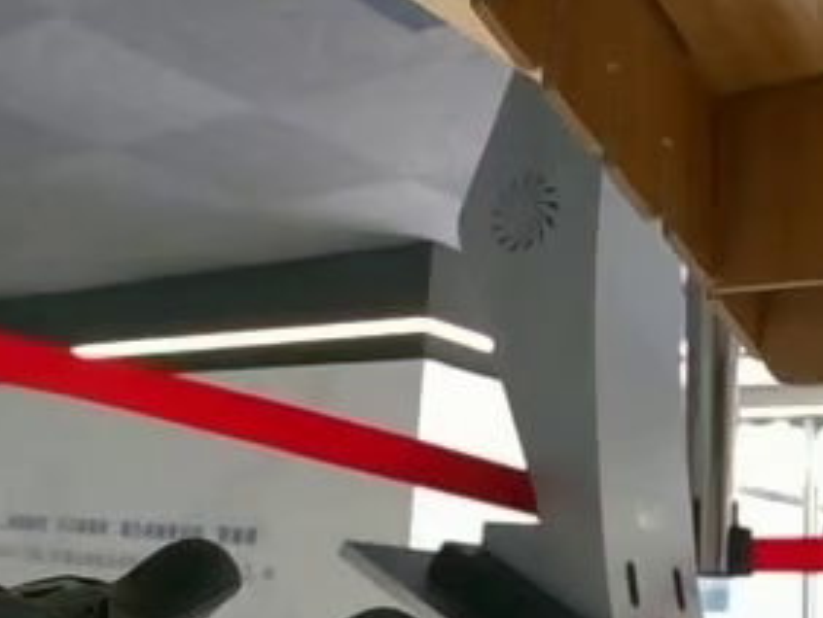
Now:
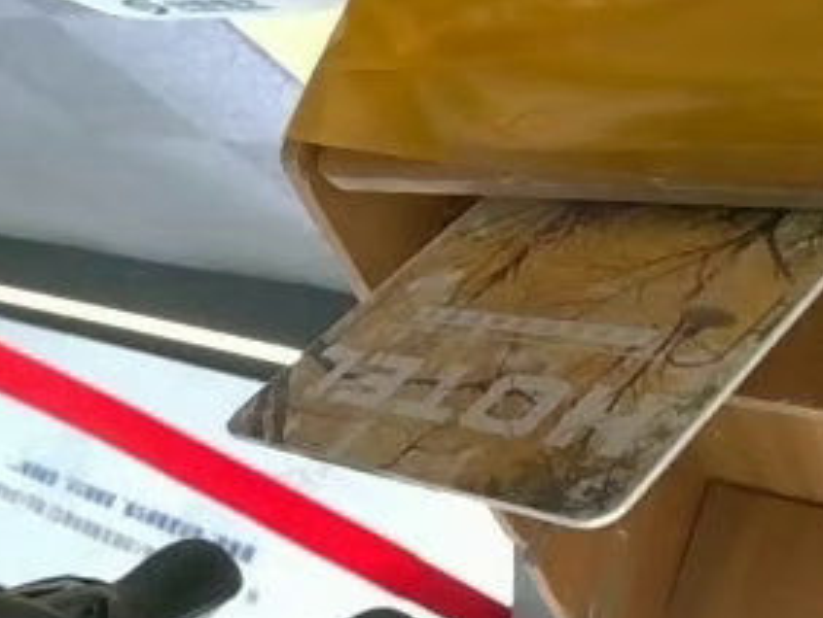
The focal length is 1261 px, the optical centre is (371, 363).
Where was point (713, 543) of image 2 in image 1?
[734, 140]
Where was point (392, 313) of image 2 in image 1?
out of view
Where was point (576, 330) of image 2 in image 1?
out of view
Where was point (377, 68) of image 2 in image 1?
out of view
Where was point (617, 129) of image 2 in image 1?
out of view
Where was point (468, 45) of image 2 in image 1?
out of view
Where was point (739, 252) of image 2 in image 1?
out of view
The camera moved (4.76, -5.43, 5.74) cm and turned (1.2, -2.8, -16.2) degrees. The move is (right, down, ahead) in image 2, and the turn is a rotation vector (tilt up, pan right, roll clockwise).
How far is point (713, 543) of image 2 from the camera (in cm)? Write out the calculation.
Same point in image 1: (734, 140)
Lens distortion: small
With the camera's turn undone = (734, 140) rotated by (-1.2, 2.8, 16.2) degrees = (845, 284)
Parallax in y = 284 - 543 = -259 px
Pixels from centre = 284 - 363 = -79 px
Depth = (focal length * move down - pixels from centre * move ahead) / parallax = (1261 * (-5.43) - (-79) * 5.74) / (-259) = (-6847.23 - (-453.46)) / (-259) = -6393.77 / (-259) = 24.7 cm
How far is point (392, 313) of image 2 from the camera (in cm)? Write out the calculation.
Same point in image 1: out of view, so can't triangulate
Estimated depth: about 14.2 cm
